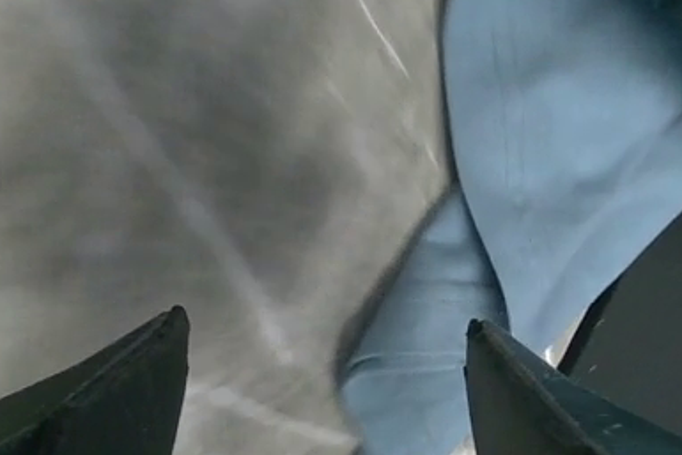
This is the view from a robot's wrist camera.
the cloth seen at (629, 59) left-right relation to gripper	Right
tool tip to the cloth along axis	11.5 centimetres
